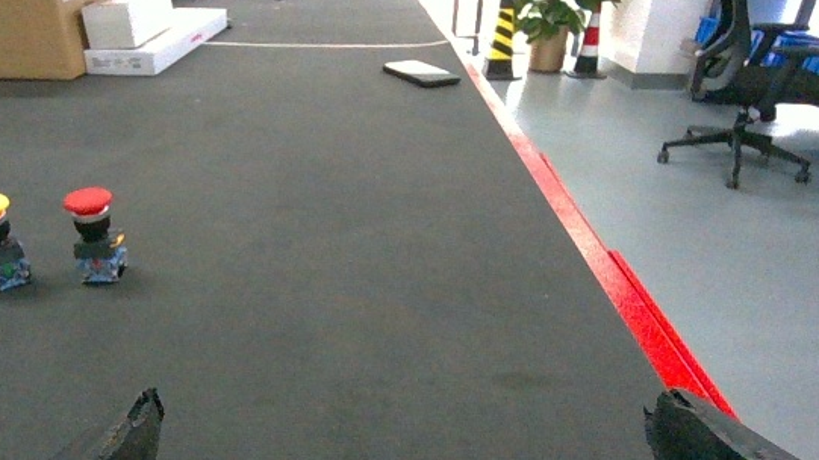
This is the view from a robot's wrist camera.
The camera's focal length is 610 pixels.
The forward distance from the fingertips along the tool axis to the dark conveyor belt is 25.2 centimeters.
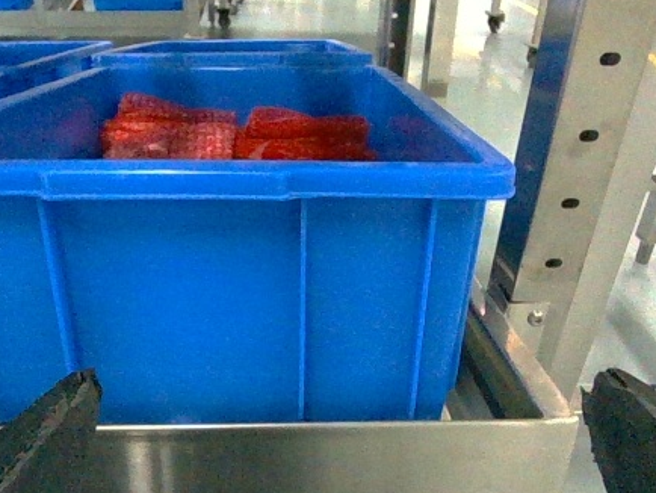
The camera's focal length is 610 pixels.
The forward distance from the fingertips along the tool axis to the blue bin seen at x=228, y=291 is 19.9 centimeters.
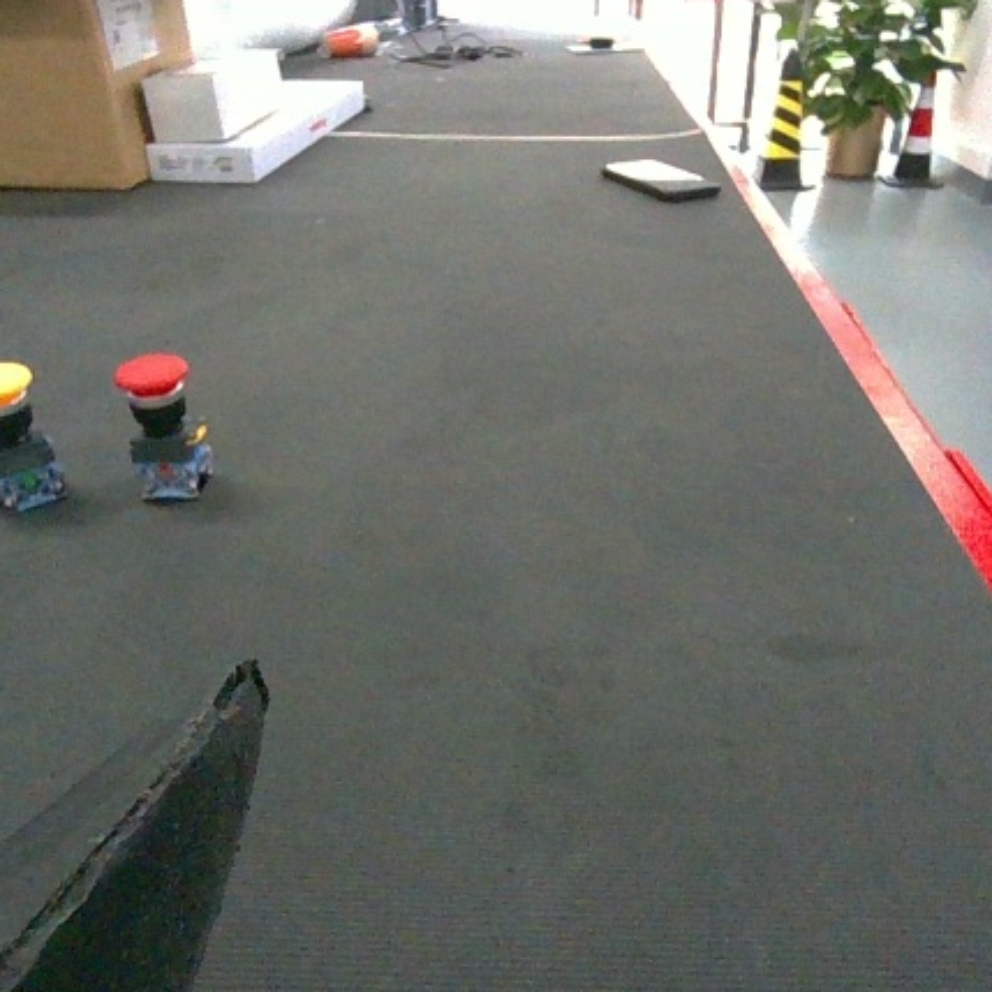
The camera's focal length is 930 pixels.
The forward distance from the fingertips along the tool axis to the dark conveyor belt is 26.4 centimeters.
